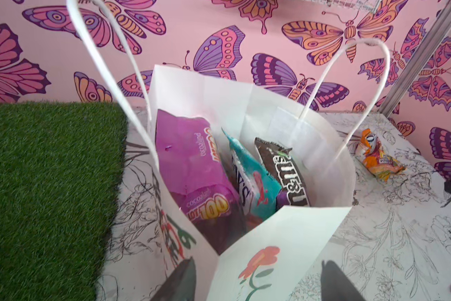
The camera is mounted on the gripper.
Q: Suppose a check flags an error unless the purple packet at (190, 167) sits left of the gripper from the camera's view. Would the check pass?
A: Yes
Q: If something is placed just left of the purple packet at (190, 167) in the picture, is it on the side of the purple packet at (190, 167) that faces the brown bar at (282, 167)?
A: No
